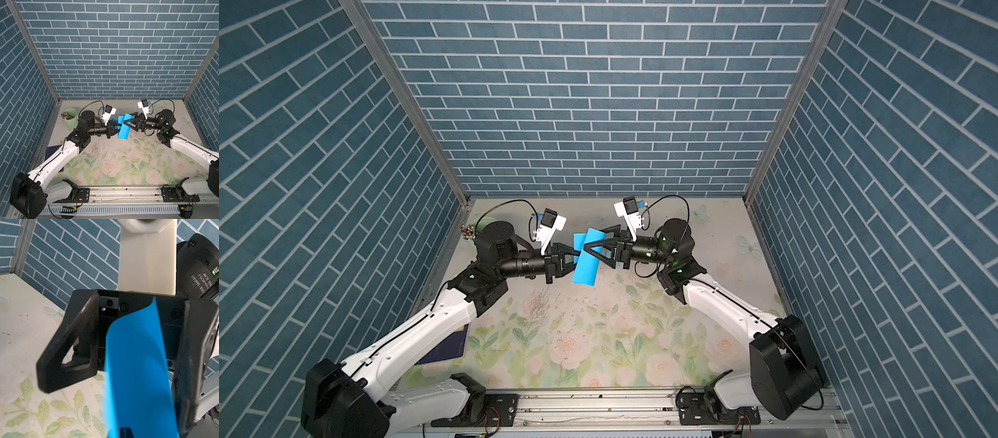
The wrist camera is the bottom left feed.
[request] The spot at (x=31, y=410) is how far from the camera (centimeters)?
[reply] 38.8 cm.
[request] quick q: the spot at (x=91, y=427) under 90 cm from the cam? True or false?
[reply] True.
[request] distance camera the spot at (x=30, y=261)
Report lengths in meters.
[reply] 0.748 m.
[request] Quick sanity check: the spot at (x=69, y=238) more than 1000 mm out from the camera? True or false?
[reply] False.
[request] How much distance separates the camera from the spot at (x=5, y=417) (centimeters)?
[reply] 35.6 cm.
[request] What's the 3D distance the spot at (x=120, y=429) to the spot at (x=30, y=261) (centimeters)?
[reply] 80.8 cm.
